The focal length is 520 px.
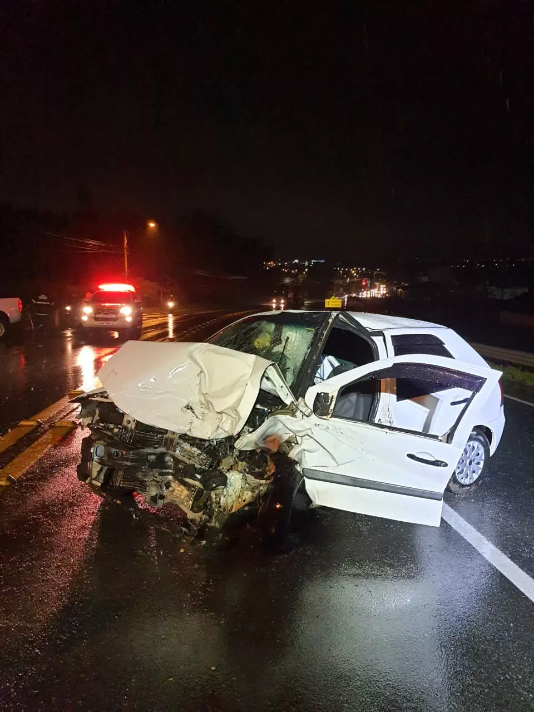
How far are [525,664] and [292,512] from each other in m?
1.76

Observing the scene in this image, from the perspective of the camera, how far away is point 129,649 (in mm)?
2896

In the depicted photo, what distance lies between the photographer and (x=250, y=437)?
3.79 metres

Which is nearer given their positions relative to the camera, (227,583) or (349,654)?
(349,654)

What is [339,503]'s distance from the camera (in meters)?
3.96

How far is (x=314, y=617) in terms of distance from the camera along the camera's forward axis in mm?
3246

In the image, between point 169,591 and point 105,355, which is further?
point 105,355

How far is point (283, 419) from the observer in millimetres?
3797

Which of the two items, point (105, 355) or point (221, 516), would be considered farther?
point (105, 355)

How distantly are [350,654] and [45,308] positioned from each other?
778 inches

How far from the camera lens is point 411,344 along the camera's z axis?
532 cm

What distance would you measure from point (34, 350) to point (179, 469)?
1249 cm

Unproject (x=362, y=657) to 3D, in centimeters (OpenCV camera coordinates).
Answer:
(54, 168, 291)

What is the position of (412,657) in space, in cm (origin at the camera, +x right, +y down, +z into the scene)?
(82, 169, 292)

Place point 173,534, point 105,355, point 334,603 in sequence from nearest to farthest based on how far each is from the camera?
point 334,603
point 173,534
point 105,355

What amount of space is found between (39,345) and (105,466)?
42.9 ft

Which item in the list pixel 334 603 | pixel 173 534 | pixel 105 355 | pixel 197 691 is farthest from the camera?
pixel 105 355

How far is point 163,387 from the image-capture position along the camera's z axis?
162 inches

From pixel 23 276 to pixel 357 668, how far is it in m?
45.3

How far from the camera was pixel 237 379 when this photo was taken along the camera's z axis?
396 cm

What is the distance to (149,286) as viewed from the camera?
52.2 m

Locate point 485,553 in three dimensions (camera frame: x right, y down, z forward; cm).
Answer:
(172, 156, 411)

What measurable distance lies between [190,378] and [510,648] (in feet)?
9.07
